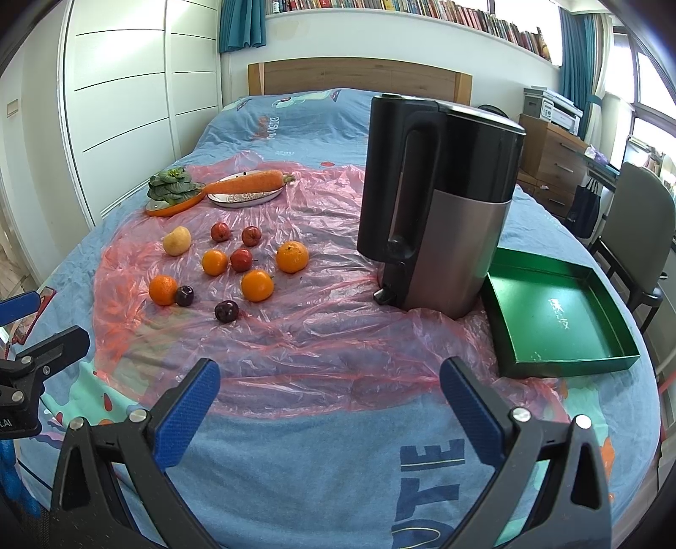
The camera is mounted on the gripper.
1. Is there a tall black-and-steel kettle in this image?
Yep.
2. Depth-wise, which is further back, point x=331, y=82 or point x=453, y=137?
Point x=331, y=82 is deeper.
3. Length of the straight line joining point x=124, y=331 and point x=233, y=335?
Just about 16.7 centimeters.
